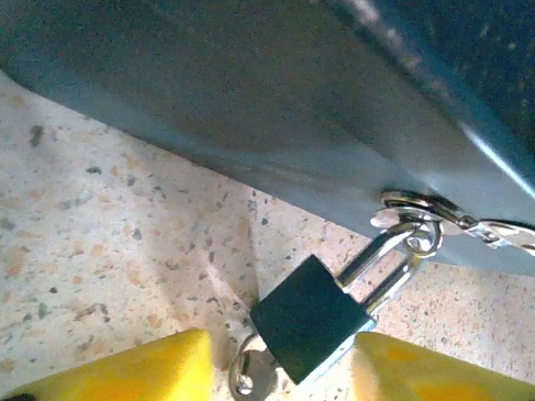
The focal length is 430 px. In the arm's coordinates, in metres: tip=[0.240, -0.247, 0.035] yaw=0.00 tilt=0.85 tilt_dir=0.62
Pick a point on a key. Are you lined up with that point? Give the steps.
Key: pixel (251, 369)
Where the gripper would land if it went straight down: (240, 336)
Error right in the picture ≈ 0.007 m
Error up in the picture ≈ -0.012 m
Picture right, in the arm's axes = (cos(yaw), sin(yaw)) = (cos(0.00), sin(0.00)) = (1.000, 0.000)
Picture up, in the arm's axes = (-sin(yaw), cos(yaw)) = (0.000, 1.000)
Move = error right * picture right + error up * picture up = 0.007 * (1.000, 0.000) + (-0.012) * (0.000, 1.000) = (0.007, -0.012) m
Target = tip + move = (0.240, -0.247) + (0.007, -0.012) = (0.247, -0.259) m
Distance to move = sqrt(0.007^2 + (-0.012)^2) = 0.014 m
Lined up (within 0.02 m)? 0.014 < 0.02, so yes
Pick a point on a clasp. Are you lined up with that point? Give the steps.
Clasp: pixel (463, 227)
Where the gripper would land if it went straight down: (240, 336)
Error right in the picture ≈ 0.022 m
Error up in the picture ≈ 0.028 m
Picture right, in the arm's axes = (cos(yaw), sin(yaw)) = (cos(0.00), sin(0.00)) = (1.000, 0.000)
Picture up, in the arm's axes = (-sin(yaw), cos(yaw)) = (0.000, 1.000)
Move = error right * picture right + error up * picture up = 0.022 * (1.000, 0.000) + 0.028 * (0.000, 1.000) = (0.022, 0.028) m
Target = tip + move = (0.240, -0.247) + (0.022, 0.028) = (0.262, -0.219) m
Distance to move = sqrt(0.022^2 + 0.028^2) = 0.036 m
Lined up (within 0.02 m)? 0.036 >= 0.02, so no
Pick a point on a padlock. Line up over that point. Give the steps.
Padlock: pixel (311, 318)
Where the gripper would land if it went straight down: (240, 336)
Error right in the picture ≈ 0.009 m
Error up in the picture ≈ 0.006 m
Picture right, in the arm's axes = (cos(yaw), sin(yaw)) = (cos(0.00), sin(0.00)) = (1.000, 0.000)
Picture up, in the arm's axes = (-sin(yaw), cos(yaw)) = (0.000, 1.000)
Move = error right * picture right + error up * picture up = 0.009 * (1.000, 0.000) + 0.006 * (0.000, 1.000) = (0.009, 0.006) m
Target = tip + move = (0.240, -0.247) + (0.009, 0.006) = (0.249, -0.241) m
Distance to move = sqrt(0.009^2 + 0.006^2) = 0.011 m
Lined up before the move (within 0.02 m)? 0.011 < 0.02, so yes
